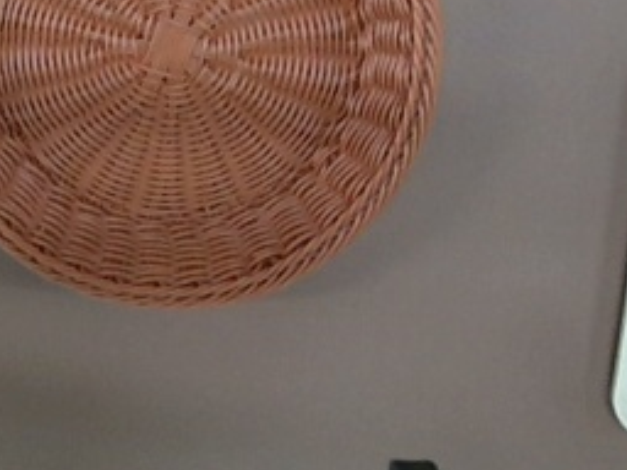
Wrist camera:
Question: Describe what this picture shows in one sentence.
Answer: A round reddish-brown woven basket sits on a plain grey-brown surface, with a pale object partly visible at the right edge and a small dark object at the bottom edge.

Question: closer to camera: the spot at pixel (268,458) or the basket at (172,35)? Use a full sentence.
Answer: Of the spot at pixel (268,458) and the basket at (172,35), the shallower in depth is the basket at (172,35).

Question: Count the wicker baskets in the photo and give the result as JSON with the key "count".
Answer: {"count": 1}

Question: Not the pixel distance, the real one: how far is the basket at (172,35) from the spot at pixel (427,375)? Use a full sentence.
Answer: The spot at pixel (427,375) lies at a distance from the basket at (172,35) of about 28.0 centimetres.

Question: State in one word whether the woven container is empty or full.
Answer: Empty

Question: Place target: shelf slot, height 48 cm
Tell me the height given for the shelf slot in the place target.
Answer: 48 cm

